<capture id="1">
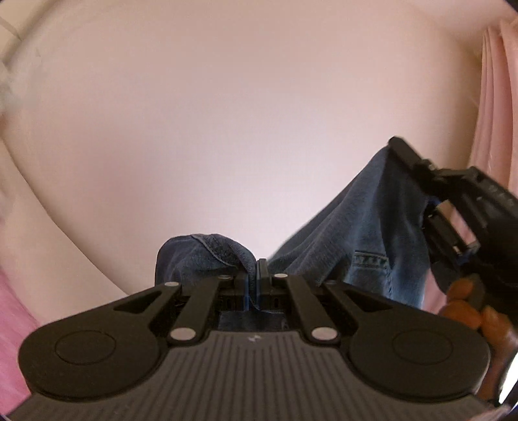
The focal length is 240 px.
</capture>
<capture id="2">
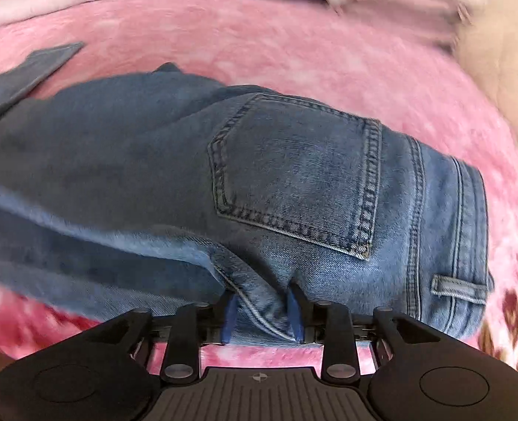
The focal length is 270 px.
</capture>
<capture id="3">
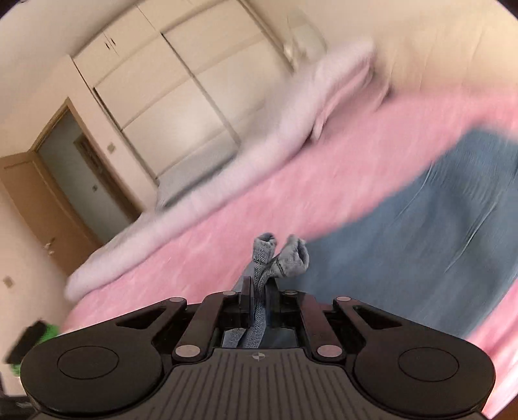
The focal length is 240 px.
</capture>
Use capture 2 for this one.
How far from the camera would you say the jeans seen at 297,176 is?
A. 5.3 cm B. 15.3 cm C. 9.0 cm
B
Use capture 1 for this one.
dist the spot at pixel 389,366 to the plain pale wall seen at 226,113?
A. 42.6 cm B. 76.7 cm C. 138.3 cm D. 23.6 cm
B
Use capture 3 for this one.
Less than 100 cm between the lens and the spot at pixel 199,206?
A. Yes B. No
A
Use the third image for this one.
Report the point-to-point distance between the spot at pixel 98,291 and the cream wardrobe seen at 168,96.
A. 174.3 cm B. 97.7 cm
A
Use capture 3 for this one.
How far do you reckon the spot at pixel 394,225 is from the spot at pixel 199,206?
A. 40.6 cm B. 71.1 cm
B
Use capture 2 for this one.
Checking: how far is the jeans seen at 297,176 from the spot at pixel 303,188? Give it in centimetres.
0.8 cm
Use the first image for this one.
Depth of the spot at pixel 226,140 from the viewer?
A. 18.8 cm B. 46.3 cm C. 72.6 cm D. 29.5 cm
C
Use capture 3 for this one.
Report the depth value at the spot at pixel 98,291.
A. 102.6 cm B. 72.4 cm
A
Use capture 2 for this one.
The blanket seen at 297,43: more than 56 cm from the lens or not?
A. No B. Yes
A
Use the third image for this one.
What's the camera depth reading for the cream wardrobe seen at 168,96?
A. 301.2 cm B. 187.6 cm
B
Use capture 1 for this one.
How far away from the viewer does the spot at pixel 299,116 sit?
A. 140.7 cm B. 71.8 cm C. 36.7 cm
B
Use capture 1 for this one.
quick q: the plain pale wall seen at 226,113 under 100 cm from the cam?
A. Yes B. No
A
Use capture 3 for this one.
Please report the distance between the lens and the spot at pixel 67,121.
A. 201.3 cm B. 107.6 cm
A
